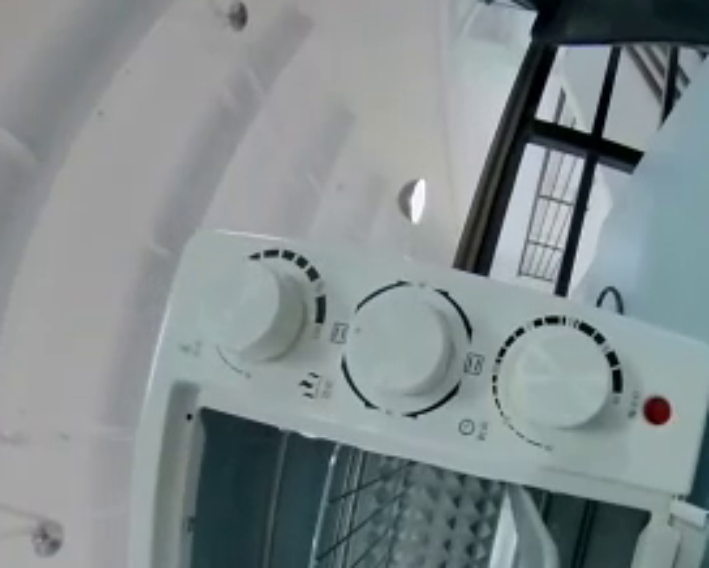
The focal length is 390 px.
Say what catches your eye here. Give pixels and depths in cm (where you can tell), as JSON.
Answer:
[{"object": "wire rack", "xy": [376, 532]}, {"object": "red lamp", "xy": [655, 407], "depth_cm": 11.9}]

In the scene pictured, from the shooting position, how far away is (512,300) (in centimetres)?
15.2

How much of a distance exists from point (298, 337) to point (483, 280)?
3.09 inches

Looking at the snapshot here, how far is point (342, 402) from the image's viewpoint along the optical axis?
15.9 centimetres

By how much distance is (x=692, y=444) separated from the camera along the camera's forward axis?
0.357 feet

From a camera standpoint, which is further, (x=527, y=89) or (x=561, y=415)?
(x=527, y=89)

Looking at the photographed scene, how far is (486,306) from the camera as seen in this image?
154mm

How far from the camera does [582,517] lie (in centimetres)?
16.4

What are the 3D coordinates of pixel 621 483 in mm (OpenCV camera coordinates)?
(101, 75, 116)

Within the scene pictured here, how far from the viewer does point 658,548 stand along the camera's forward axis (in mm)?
100

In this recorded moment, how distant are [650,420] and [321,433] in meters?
0.135

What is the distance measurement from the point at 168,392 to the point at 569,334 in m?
0.175

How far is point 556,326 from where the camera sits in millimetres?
142

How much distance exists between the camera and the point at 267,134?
4177 mm

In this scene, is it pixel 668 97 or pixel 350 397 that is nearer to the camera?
pixel 350 397

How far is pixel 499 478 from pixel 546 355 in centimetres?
5.2

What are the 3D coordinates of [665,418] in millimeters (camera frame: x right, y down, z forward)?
(120, 47, 116)

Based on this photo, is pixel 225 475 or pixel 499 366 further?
pixel 225 475
